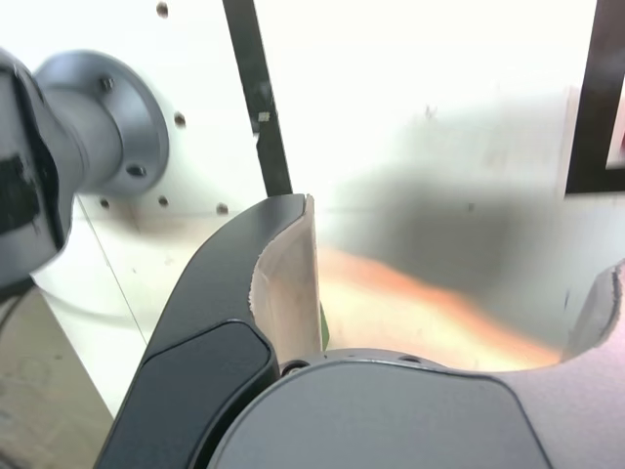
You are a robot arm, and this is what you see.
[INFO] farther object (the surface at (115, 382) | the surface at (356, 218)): The surface at (115, 382).
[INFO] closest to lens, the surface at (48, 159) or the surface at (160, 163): The surface at (48, 159).
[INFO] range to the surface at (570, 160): 21.6 cm.
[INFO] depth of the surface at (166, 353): 7.0 cm.
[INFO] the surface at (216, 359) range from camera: 6.7 cm.
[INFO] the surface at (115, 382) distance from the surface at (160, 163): 31.0 cm.
